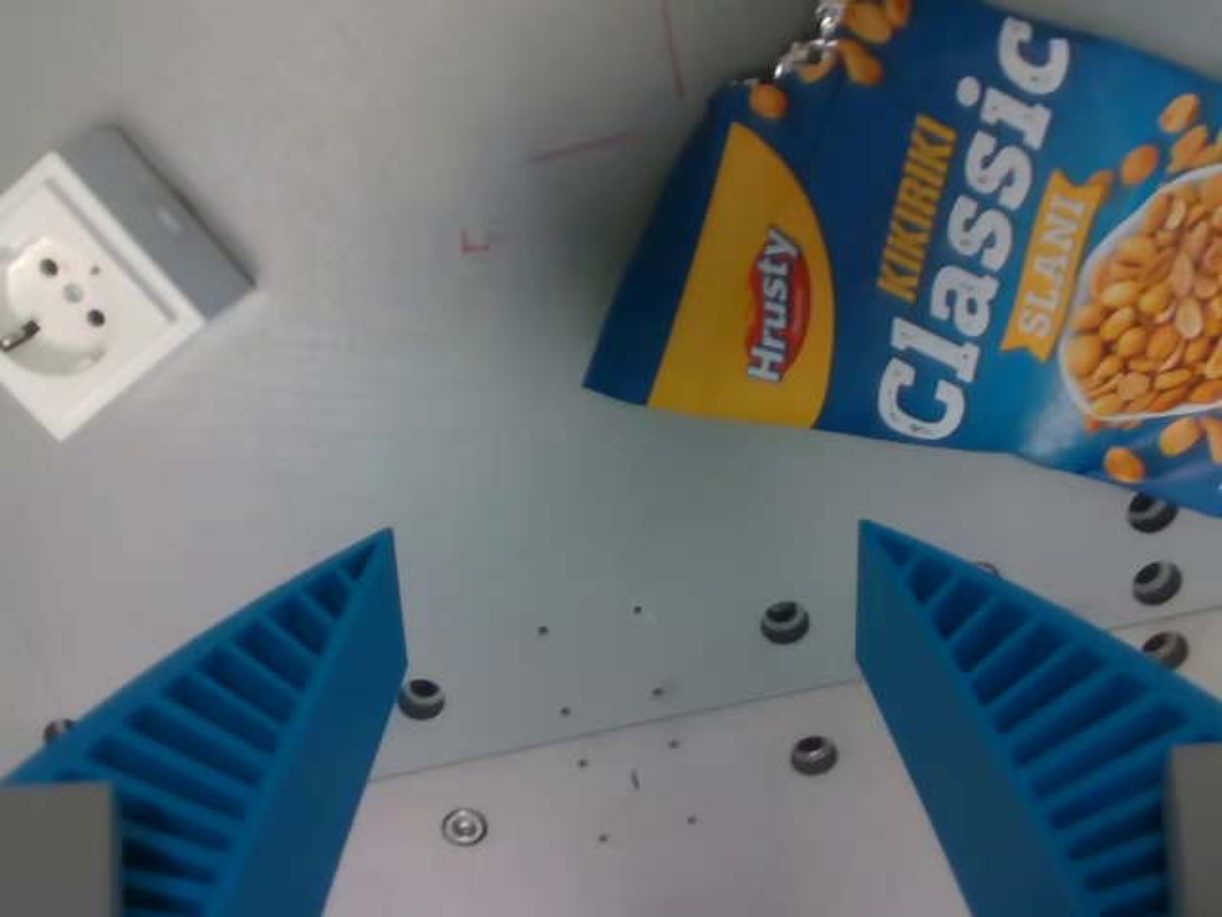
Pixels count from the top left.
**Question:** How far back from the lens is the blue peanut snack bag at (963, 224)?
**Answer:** 0.34 meters

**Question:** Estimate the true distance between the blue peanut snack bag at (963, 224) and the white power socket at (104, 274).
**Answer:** 0.25 meters

